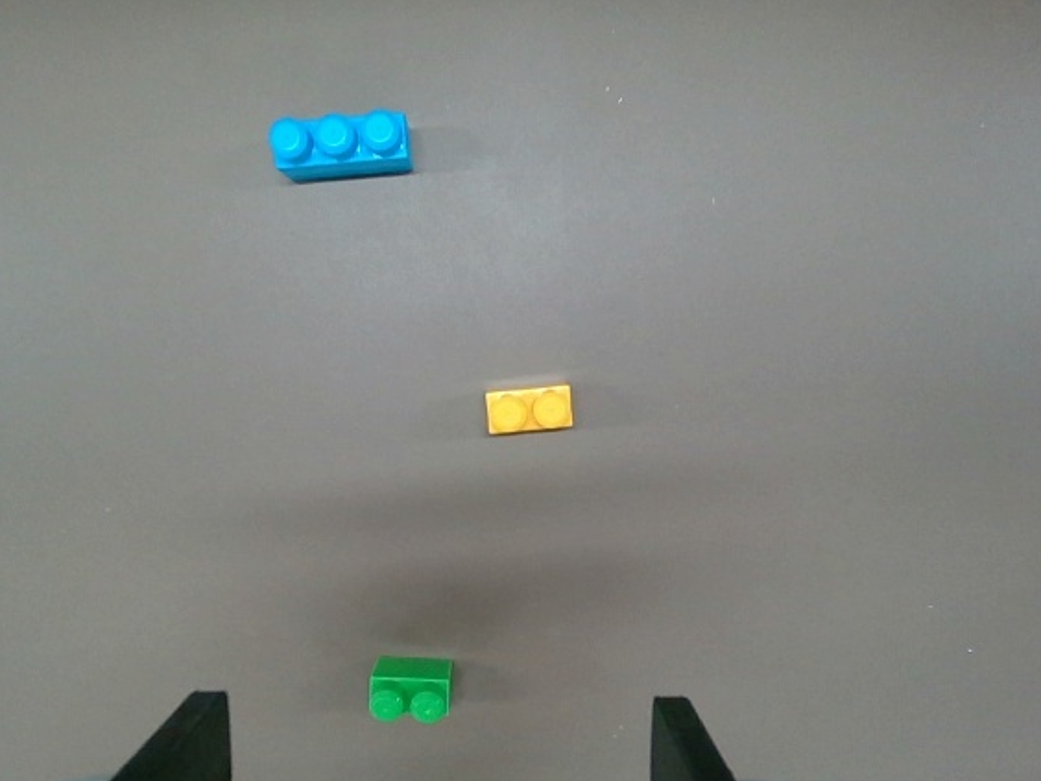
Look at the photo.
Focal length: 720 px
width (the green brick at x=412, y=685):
4.2 cm
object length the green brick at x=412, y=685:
6.3 cm
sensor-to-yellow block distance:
52.8 cm
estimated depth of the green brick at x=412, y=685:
56.0 cm
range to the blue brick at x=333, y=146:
48.7 cm
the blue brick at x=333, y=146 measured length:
9.5 cm
